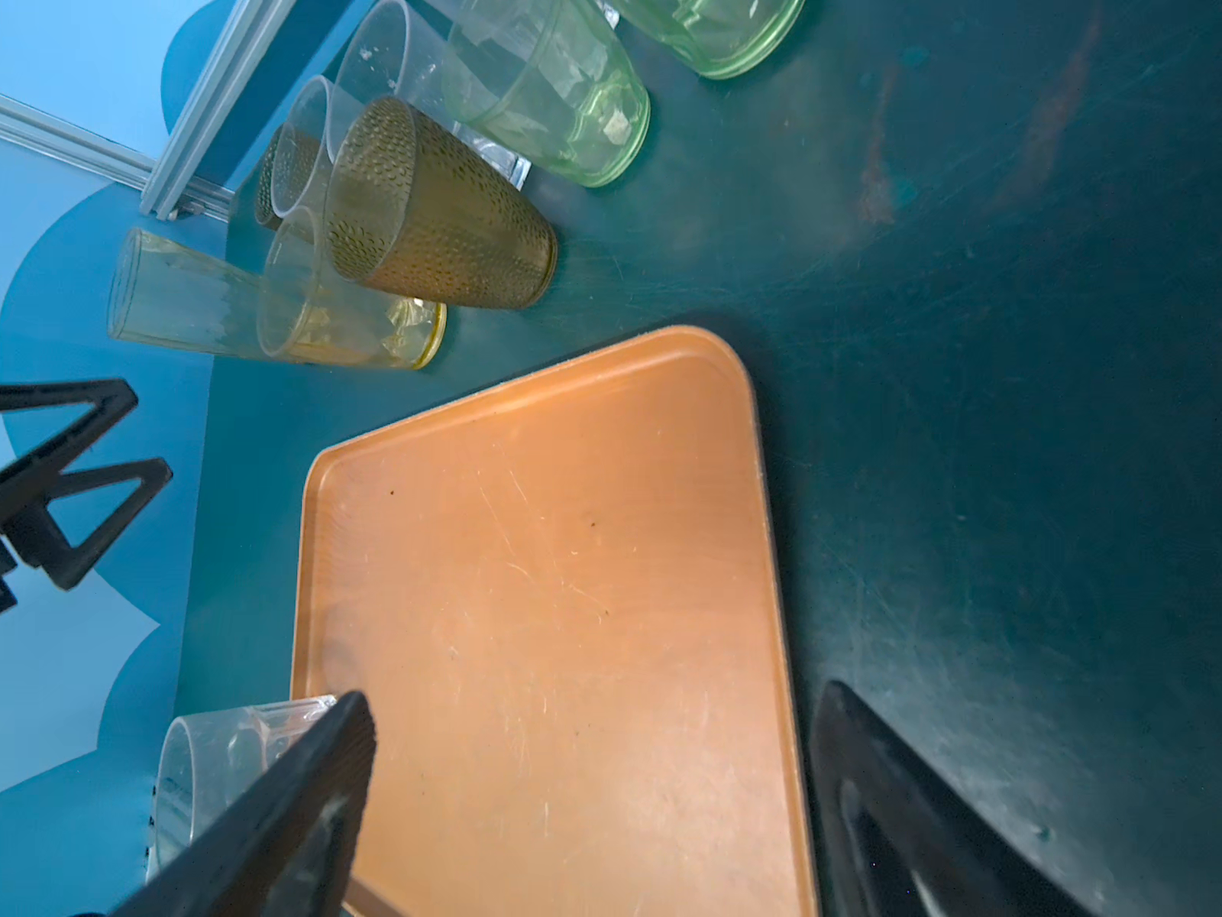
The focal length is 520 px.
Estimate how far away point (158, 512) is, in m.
0.650
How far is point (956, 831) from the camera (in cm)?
6.3
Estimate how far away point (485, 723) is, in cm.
26.5
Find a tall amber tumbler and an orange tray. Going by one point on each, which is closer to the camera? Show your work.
Tall amber tumbler: at (436, 234), depth ≈ 21.7 cm
Orange tray: at (538, 594), depth ≈ 25.4 cm
Compare the depths: 21.7 < 25.4
Closer: tall amber tumbler
